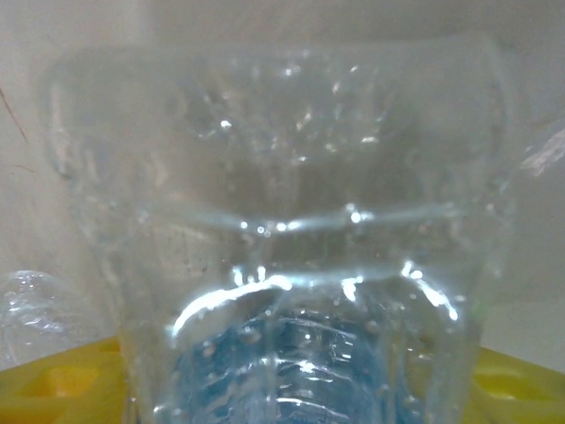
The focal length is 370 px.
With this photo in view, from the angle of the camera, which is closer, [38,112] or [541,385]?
[541,385]

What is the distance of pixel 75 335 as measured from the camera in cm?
13.5

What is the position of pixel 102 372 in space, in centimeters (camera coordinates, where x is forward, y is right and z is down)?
(6.9, -3.4, 3.0)

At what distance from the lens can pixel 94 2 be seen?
0.085 meters

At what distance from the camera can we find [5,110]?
0.103 metres

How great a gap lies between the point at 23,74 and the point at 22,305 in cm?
8.6

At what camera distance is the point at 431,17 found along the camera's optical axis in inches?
2.79

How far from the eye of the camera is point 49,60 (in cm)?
9.4

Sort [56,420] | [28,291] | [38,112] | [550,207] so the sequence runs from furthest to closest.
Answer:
[28,291]
[38,112]
[550,207]
[56,420]

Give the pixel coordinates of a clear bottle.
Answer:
(292, 224)

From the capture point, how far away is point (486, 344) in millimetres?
90

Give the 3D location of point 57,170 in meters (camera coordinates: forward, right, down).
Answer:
(0.108, -0.066, -0.012)

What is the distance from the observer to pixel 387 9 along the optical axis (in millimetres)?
72

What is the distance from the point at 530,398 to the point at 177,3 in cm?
10.6

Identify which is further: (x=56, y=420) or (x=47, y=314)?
(x=47, y=314)

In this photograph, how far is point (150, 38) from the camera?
8.6cm

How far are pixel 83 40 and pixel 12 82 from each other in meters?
0.027

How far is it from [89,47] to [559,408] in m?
0.121
